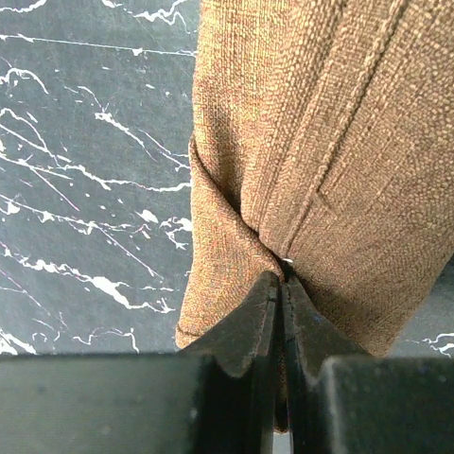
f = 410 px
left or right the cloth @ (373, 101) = right
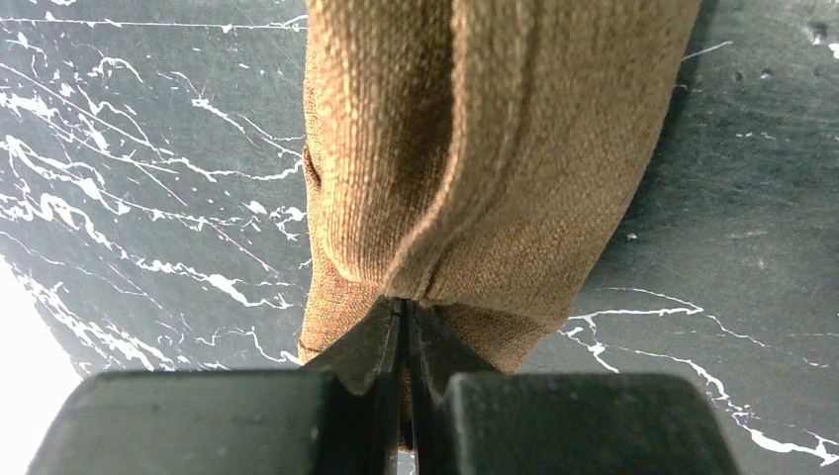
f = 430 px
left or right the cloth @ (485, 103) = right
